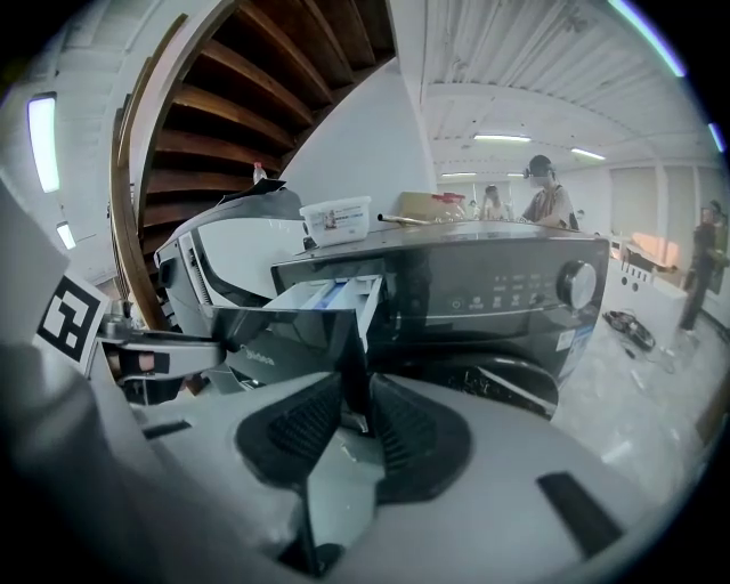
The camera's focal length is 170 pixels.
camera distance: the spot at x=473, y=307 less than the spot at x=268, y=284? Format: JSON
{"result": true}
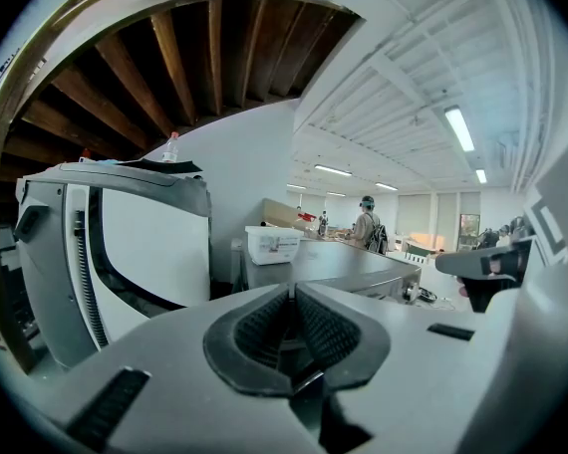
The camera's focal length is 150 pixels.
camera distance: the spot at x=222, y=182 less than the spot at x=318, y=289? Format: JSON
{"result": false}
